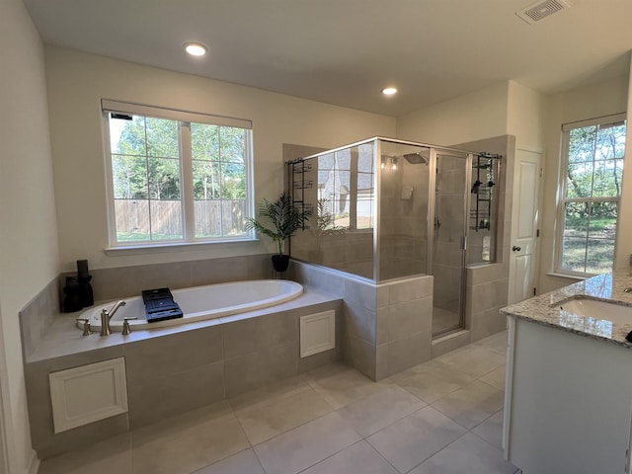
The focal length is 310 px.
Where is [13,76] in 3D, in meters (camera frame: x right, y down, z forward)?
(-1.67, -0.89, 1.70)

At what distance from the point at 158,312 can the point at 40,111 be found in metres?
1.67

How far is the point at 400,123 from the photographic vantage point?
14.3 feet

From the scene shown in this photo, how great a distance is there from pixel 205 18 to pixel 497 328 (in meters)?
3.84

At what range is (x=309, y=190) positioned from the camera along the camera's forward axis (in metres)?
3.53

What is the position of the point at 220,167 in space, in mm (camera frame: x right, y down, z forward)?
(-1001, -731, 3234)

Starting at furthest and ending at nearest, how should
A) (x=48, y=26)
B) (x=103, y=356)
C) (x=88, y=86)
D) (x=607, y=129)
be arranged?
(x=607, y=129)
(x=88, y=86)
(x=48, y=26)
(x=103, y=356)

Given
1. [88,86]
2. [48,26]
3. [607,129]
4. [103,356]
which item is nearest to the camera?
[103,356]

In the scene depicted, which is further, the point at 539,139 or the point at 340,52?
the point at 539,139

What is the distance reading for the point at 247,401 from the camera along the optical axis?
7.06 feet

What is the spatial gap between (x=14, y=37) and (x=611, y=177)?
501 cm

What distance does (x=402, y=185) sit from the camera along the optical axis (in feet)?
9.96

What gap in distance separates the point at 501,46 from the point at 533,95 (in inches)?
50.7

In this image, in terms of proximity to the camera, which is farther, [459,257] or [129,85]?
[459,257]

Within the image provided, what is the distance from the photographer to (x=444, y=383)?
7.72 feet

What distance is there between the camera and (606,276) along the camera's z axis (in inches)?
86.4

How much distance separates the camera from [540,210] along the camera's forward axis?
3.63 metres

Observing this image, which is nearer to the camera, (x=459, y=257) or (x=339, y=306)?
(x=339, y=306)

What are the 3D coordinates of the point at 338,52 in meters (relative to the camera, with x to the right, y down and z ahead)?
(0.18, -1.52, 2.54)

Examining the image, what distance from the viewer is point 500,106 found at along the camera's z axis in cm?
317

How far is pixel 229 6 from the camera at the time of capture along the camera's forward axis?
76.6 inches

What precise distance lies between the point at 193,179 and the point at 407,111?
286 centimetres

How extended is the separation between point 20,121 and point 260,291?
7.35 feet
